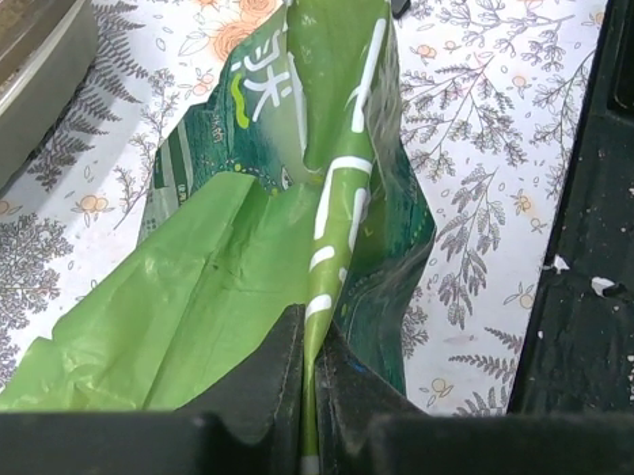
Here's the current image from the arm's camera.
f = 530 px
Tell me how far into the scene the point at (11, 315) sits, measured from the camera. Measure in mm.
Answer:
296 mm
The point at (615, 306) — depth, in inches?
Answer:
12 in
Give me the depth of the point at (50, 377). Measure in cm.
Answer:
14 cm
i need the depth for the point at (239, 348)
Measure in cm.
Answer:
15 cm
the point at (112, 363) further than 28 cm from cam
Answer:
No
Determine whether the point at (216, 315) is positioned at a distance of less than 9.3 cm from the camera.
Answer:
No
